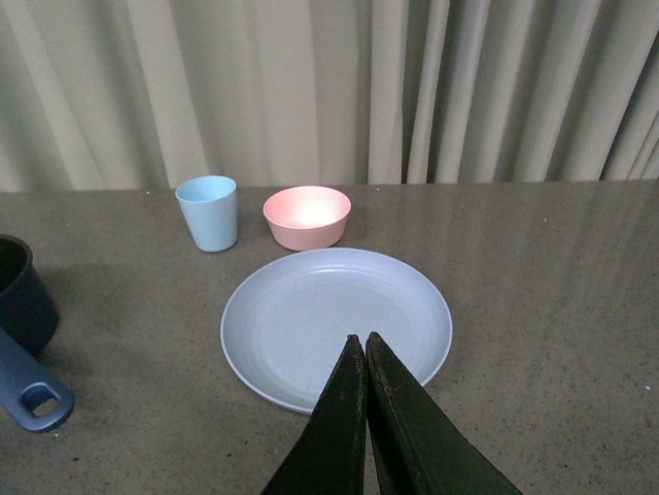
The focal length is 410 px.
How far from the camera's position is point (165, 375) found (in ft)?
1.245

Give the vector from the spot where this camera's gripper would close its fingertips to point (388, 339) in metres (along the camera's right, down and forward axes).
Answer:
(0.051, 0.064, 0.306)

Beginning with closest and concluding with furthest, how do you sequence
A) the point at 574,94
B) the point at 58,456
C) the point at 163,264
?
1. the point at 58,456
2. the point at 163,264
3. the point at 574,94

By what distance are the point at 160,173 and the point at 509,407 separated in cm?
66.3

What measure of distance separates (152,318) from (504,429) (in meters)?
0.361

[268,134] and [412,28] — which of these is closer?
[412,28]

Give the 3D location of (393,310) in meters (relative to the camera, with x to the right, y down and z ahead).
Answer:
(0.069, 0.063, 0.440)

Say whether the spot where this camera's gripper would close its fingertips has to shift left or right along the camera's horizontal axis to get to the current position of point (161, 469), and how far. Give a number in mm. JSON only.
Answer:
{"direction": "left", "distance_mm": 135}

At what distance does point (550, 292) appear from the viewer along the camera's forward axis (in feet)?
1.549

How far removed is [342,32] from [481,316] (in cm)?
44.0

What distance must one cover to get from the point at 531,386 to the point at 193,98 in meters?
0.594

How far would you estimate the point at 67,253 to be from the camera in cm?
55.7

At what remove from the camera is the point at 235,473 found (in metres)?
0.303

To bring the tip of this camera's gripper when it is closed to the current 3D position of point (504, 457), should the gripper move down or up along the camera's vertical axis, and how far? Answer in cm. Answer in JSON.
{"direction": "down", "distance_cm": 13.4}

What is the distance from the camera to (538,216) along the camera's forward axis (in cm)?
62.3

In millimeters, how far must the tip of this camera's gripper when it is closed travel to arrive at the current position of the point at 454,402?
289

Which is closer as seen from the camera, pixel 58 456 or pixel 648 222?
pixel 58 456

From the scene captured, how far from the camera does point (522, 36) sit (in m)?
0.581

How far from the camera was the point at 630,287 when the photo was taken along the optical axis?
0.480m

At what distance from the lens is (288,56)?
590mm

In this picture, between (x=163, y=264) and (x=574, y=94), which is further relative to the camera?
(x=574, y=94)

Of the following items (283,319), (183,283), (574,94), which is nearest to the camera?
(283,319)

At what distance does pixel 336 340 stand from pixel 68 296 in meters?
0.325

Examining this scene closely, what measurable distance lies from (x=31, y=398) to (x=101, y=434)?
0.089 m

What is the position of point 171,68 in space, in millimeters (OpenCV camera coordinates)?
(-234, -271, 602)

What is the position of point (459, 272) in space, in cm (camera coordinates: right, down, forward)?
(16.0, 2.5, 50.6)

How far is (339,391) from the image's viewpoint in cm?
7.7
